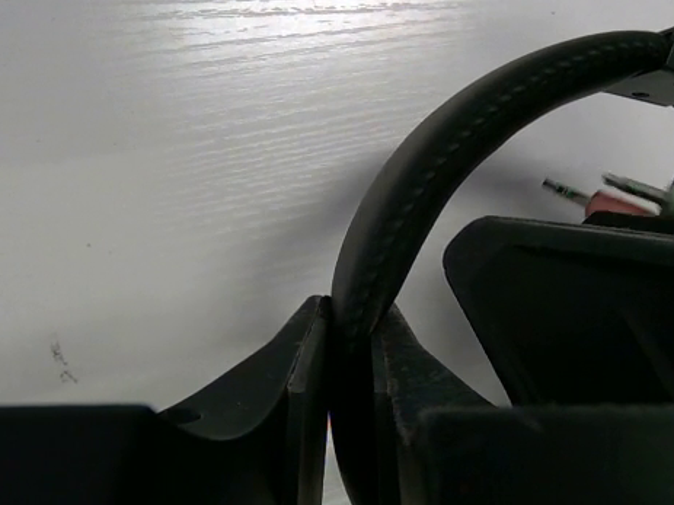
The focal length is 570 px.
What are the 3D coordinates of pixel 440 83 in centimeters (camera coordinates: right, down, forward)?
(3.7, -6.1, 20.3)

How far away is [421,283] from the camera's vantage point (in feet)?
0.685

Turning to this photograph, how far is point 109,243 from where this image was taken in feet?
0.588

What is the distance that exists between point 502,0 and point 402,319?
5.66 inches

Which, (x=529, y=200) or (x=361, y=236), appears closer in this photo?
(x=361, y=236)

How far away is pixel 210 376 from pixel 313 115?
93 millimetres

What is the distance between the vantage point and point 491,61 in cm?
20.7

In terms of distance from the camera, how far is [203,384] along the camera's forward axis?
19.2 cm

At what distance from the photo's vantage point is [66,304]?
0.178 meters

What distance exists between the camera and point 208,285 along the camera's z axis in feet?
0.619

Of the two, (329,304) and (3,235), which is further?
(3,235)

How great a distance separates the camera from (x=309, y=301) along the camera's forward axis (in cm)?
13.9

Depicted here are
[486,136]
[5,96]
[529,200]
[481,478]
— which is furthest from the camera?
[529,200]

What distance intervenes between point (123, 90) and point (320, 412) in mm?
117

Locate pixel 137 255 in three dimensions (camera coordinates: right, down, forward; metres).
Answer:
(-0.062, 0.001, 0.182)

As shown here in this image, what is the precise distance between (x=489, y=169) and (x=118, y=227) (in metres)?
0.131

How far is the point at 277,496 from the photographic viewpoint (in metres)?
0.073

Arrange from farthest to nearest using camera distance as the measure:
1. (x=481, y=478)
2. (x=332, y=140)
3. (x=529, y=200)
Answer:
1. (x=529, y=200)
2. (x=332, y=140)
3. (x=481, y=478)

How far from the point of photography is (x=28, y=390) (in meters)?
0.178

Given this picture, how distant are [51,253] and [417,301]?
12.1cm

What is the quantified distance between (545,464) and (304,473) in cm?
7.2

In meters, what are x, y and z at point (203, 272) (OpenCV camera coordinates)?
(-0.043, 0.007, 0.188)
